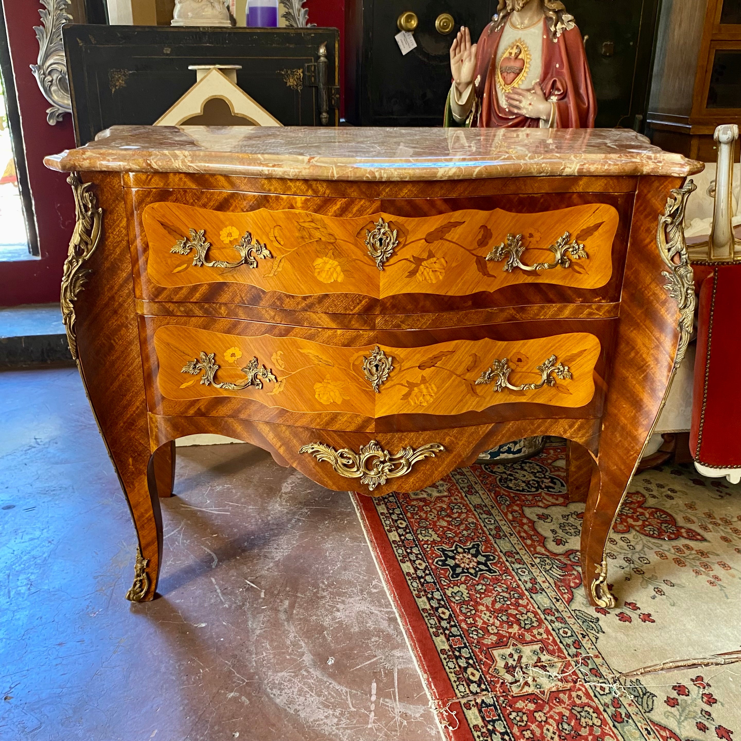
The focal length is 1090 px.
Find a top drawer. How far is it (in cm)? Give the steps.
Pixel: (379, 252)
Edge pixels: (134, 248), (623, 252)
Size in the image = √((623 − 134)² + (252 − 248)²) = 489 px
Real size ≈ 82.4 cm
Depth = focal length × real size ÷ size in the image = 1090 × 82.4 ÷ 489 = 183.7 cm
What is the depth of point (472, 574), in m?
2.24
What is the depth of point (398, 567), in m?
2.25
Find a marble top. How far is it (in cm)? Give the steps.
Pixel: (373, 152)
Edge pixels: (48, 157), (702, 166)
Size in the image = √((702 − 48)² + (166 − 157)²) = 654 px
Real size ≈ 108.3 cm
Depth = focal length × real size ÷ size in the image = 1090 × 108.3 ÷ 654 = 180.5 cm
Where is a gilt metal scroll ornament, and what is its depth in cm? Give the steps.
Pixel: (78, 253)
Edge pixels: (72, 358), (87, 183)
Size in the image = √((87 − 72)² + (358 − 183)²) = 176 px
Real size ≈ 29.9 cm
Depth = focal length × real size ÷ size in the image = 1090 × 29.9 ÷ 176 = 185.2 cm
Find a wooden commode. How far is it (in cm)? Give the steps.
Pixel: (375, 305)
Edge pixels: (64, 300), (690, 305)
Size in the image = √((690 − 64)² + (305 − 300)²) = 626 px
Real size ≈ 108.4 cm
Depth = focal length × real size ÷ size in the image = 1090 × 108.4 ÷ 626 = 188.7 cm
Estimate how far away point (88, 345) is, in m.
1.93
